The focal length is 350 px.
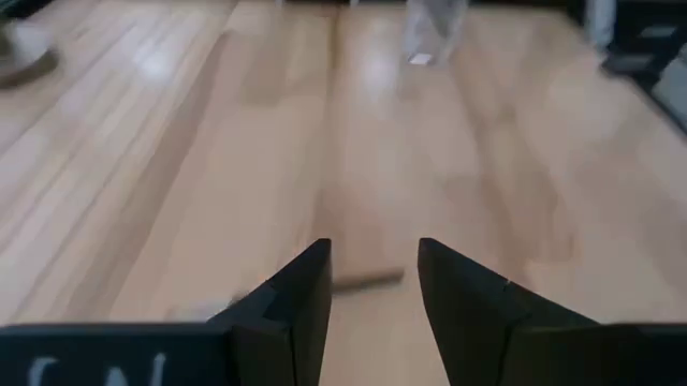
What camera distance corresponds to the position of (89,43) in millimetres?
396

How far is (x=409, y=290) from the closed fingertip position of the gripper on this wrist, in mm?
114

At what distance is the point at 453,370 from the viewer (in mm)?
82

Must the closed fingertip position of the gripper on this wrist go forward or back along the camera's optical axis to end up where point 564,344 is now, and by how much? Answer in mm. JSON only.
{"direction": "back", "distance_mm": 64}

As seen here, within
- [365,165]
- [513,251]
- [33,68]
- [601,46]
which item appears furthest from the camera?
[601,46]

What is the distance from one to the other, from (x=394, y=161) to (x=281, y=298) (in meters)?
0.23

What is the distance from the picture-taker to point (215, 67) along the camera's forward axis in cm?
37.4

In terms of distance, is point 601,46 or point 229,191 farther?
point 601,46

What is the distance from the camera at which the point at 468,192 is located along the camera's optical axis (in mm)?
268

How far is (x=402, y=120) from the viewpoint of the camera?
0.32 meters

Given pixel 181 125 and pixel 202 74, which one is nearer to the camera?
pixel 181 125

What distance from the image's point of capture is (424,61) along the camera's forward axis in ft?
1.31

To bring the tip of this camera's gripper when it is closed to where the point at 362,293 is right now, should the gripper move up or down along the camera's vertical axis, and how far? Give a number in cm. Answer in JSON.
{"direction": "down", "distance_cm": 4.0}

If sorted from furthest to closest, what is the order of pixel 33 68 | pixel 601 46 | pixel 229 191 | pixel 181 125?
1. pixel 601 46
2. pixel 33 68
3. pixel 181 125
4. pixel 229 191

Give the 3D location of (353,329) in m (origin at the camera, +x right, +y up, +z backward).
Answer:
(0.004, -0.075, -0.196)

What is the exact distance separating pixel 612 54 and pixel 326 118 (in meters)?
0.38

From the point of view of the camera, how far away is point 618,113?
348 millimetres

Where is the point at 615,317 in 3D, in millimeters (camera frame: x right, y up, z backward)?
(162, -73, -206)

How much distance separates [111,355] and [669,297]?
0.29 metres

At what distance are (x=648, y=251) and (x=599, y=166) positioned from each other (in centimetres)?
8.4

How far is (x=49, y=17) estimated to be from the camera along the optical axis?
43.5 centimetres

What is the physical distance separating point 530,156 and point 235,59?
1.046 ft

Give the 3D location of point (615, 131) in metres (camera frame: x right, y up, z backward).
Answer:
(0.257, 0.062, -0.328)

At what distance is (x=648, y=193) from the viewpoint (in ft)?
0.91

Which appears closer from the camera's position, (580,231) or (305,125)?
(580,231)

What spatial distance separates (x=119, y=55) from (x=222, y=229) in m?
0.29

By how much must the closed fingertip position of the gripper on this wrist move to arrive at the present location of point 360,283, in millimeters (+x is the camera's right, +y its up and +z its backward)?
(-2, -35, -105)
